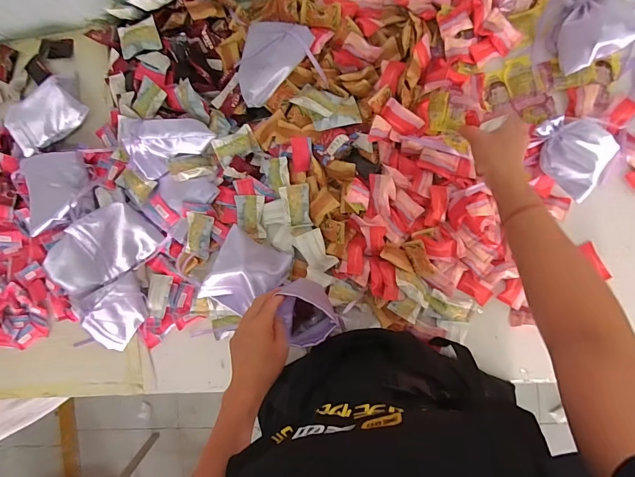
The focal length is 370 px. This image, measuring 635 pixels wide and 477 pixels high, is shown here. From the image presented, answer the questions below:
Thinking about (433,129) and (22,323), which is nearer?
(433,129)

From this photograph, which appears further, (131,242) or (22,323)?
(22,323)

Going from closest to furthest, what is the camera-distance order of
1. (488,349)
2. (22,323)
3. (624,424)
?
(624,424) → (488,349) → (22,323)

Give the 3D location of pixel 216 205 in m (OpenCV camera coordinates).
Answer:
(-0.180, -0.058, 0.647)

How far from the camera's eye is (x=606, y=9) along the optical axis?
533 mm

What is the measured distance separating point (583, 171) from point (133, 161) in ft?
2.28

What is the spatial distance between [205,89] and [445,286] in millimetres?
521

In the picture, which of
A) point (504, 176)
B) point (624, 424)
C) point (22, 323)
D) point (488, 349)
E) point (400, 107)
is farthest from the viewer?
point (22, 323)

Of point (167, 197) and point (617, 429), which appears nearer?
point (617, 429)

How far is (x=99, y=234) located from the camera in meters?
0.65

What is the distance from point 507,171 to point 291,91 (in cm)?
35.2

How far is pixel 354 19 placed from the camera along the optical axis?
1.984 ft

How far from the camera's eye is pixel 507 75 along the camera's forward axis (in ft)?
2.00

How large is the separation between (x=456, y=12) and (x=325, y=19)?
208 millimetres

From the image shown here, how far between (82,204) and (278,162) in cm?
37.0

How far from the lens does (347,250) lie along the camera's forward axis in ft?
2.04

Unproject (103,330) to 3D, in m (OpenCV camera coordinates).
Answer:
(-0.392, 0.168, 0.665)

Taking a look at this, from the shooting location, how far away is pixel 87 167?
0.67 m

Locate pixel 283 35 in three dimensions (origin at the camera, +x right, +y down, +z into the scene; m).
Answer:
(-0.053, -0.310, 0.561)

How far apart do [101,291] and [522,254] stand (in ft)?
2.20

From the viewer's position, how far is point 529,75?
0.60 meters

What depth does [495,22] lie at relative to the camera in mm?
589

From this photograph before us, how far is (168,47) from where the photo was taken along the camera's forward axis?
24.35 inches
